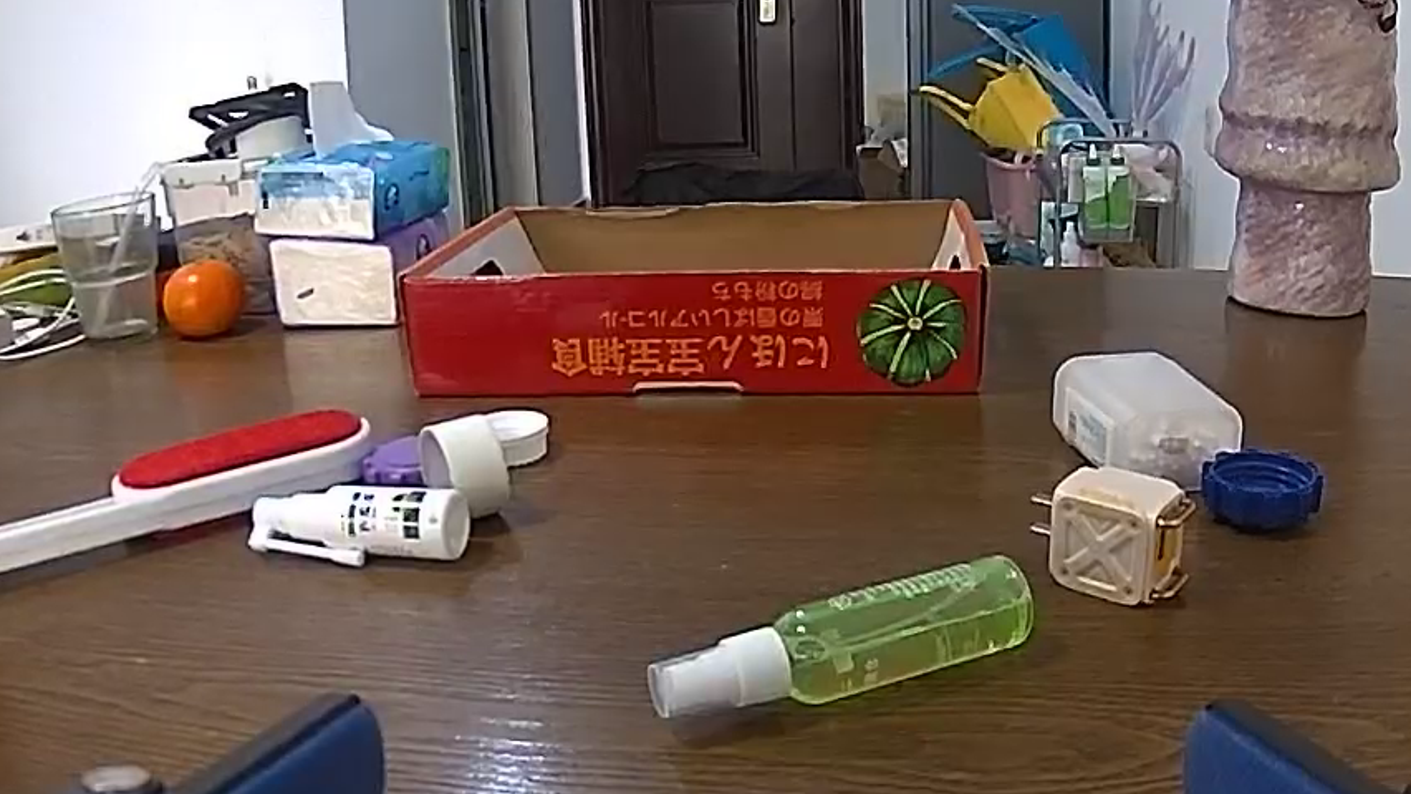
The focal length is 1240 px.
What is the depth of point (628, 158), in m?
5.19
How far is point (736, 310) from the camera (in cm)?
66.6
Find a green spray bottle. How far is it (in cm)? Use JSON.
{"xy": [853, 635], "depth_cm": 38.7}
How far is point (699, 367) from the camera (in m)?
0.68
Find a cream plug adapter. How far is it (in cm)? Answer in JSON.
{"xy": [1115, 534], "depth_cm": 44.1}
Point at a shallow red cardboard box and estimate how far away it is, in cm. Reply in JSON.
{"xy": [696, 338], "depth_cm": 67.3}
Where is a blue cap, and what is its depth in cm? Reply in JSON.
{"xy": [1261, 489], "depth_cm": 50.3}
